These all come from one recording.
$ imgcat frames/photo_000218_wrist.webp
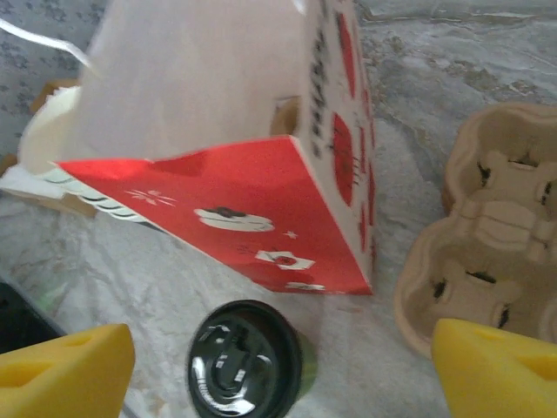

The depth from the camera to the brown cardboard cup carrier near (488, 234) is 243 millimetres.
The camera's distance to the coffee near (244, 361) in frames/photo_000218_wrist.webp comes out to 223 millimetres.
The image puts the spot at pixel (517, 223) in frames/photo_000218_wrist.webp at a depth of 238 millimetres.
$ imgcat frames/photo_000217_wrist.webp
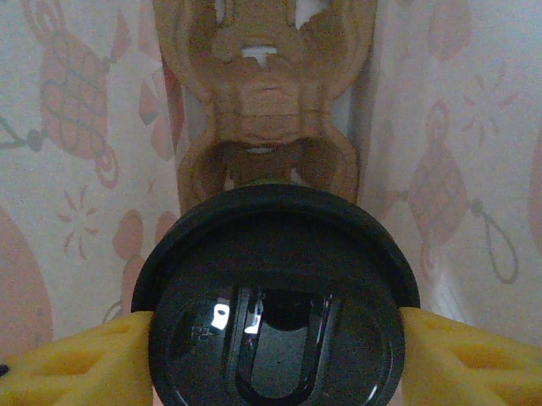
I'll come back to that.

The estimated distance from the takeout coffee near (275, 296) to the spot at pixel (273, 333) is 10 millimetres.
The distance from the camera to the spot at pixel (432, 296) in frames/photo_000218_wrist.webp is 261 millimetres.
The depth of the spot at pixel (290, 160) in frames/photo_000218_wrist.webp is 115 millimetres.
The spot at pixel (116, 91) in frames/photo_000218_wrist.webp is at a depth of 185 millimetres.
